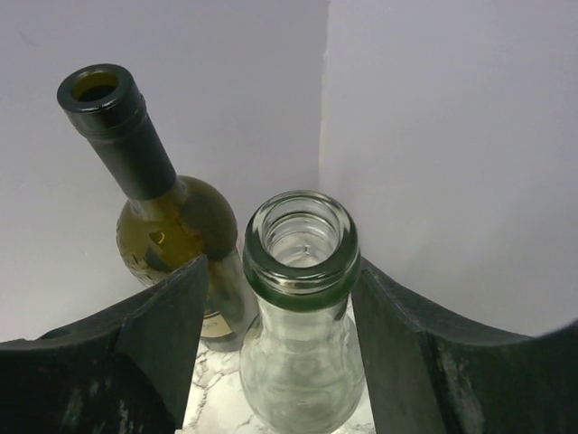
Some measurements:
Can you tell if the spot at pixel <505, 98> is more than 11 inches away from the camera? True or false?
false
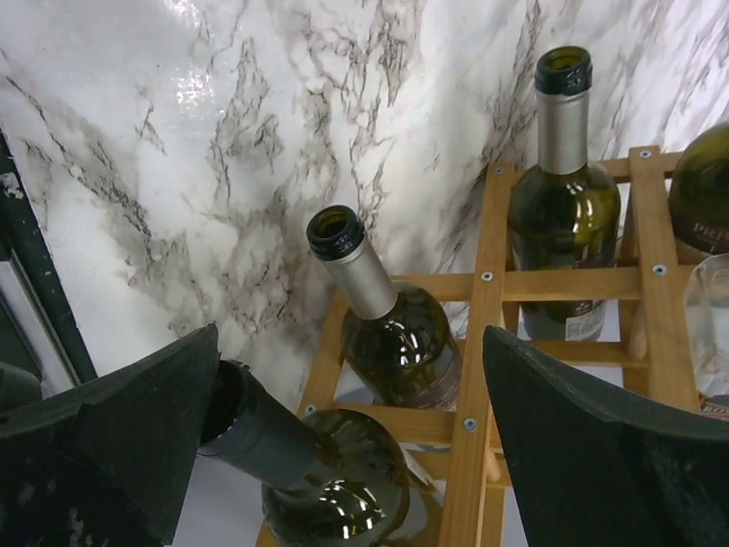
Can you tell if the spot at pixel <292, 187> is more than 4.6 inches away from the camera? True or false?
true
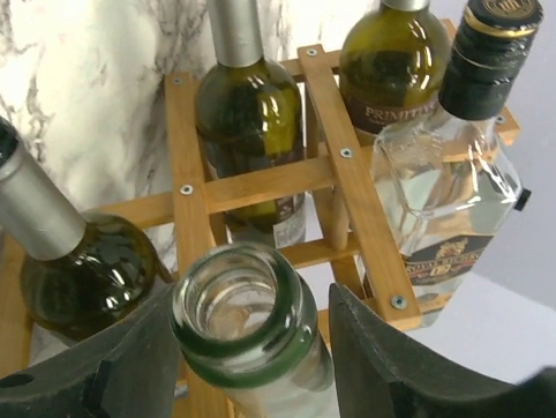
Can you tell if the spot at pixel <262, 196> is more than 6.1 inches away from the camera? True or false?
true
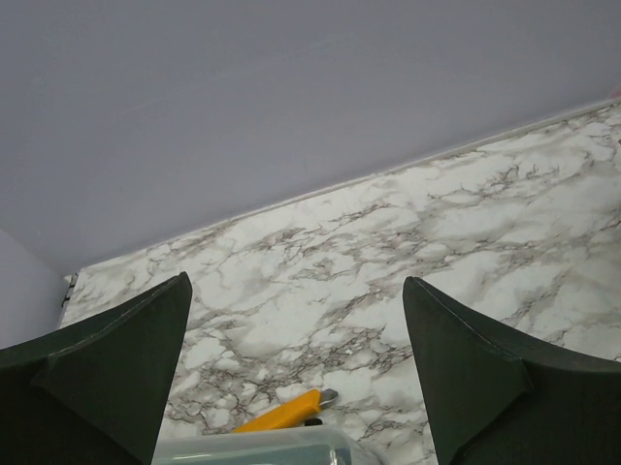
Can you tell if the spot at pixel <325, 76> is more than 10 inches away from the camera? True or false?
true
